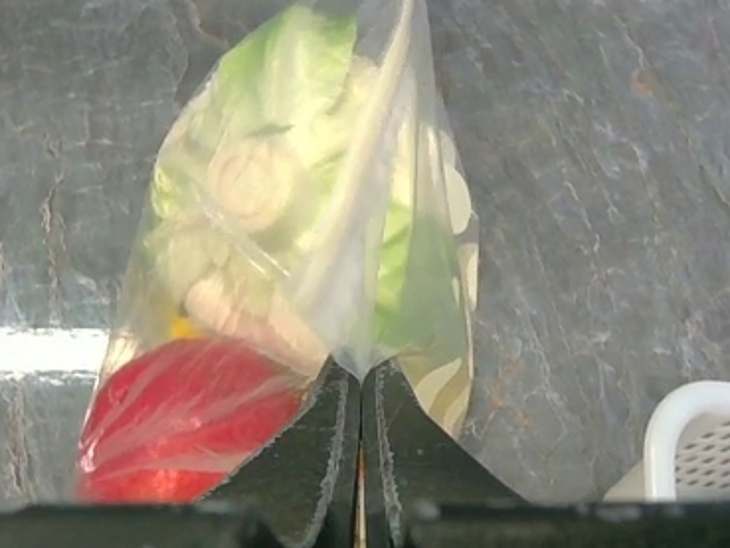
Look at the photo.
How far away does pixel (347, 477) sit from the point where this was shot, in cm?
around 8.9 cm
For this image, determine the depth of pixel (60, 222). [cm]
around 38.4 cm
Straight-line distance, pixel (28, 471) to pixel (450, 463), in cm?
around 30.3 cm
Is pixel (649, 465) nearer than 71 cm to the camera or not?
yep
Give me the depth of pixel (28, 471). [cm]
around 34.2 cm
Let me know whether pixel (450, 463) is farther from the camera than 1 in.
yep
